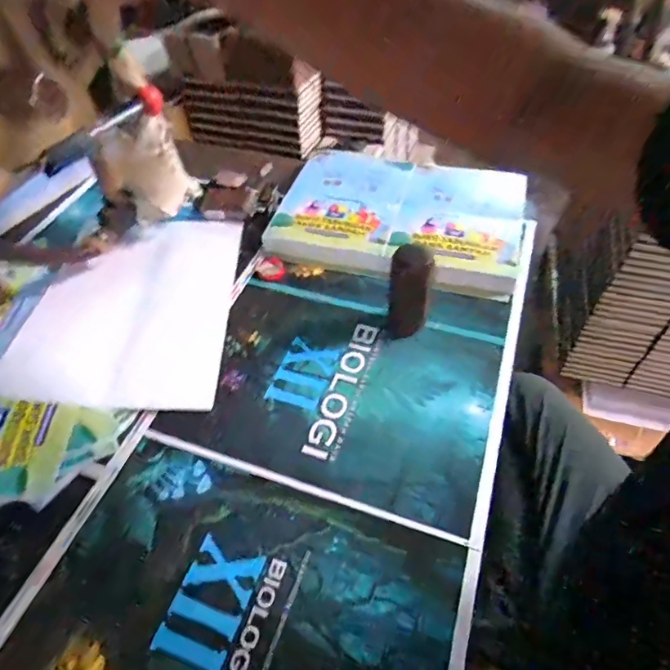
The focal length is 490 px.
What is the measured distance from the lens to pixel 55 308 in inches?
23.38

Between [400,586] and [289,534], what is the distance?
0.312 ft

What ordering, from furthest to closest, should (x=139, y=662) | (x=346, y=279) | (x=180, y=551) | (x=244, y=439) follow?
1. (x=346, y=279)
2. (x=244, y=439)
3. (x=180, y=551)
4. (x=139, y=662)

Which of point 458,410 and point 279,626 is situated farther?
point 458,410

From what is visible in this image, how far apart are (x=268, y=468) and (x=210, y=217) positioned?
379 millimetres

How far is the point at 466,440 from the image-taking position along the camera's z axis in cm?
45.5

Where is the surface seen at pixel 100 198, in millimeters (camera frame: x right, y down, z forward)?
(-281, -163, 588)

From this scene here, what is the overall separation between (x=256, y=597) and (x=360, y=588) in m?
0.080

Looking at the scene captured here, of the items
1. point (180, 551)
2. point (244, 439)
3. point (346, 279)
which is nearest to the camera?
point (180, 551)

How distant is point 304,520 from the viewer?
0.406m

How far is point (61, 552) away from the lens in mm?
397

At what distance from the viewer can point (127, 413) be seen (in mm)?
469

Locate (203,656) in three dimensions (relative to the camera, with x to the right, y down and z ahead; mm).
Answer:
(-93, 228, 348)

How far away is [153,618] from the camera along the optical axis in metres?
0.364

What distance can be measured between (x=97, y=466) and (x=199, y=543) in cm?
12.3

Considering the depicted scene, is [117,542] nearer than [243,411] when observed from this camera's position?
Yes

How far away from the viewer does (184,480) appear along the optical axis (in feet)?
1.418

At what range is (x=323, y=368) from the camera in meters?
0.508

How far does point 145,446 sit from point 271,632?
0.649ft

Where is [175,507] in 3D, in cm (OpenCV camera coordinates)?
(-13.6, 14.8, 41.8)

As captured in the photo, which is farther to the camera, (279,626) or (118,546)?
(118,546)

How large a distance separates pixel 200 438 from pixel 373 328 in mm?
214

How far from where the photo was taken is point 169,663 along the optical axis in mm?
345
